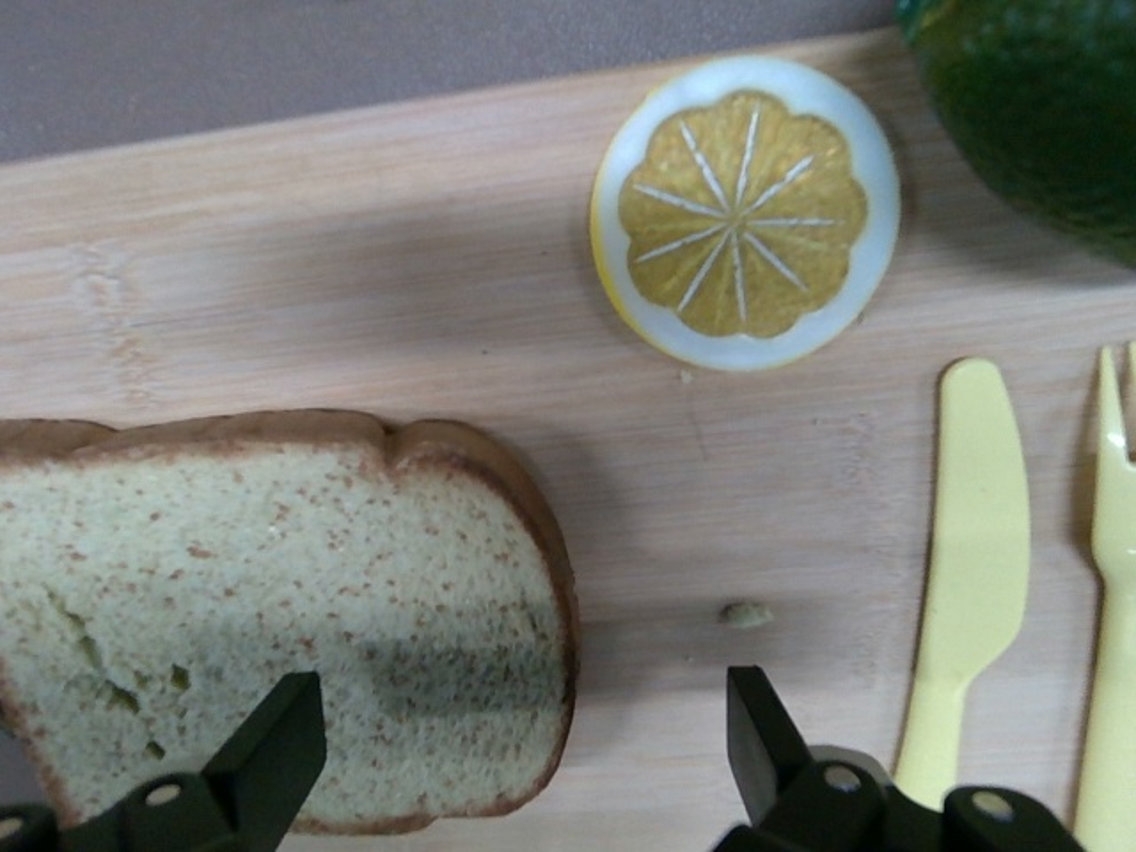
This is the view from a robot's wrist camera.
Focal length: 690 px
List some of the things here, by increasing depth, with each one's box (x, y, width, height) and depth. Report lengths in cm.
- lemon slice: [591, 57, 309, 314], 13.0 cm
- wooden cutting board: [0, 30, 1136, 822], 14.1 cm
- bread slice: [0, 412, 579, 422], 15.7 cm
- yellow plastic knife: [895, 359, 135, 450], 15.8 cm

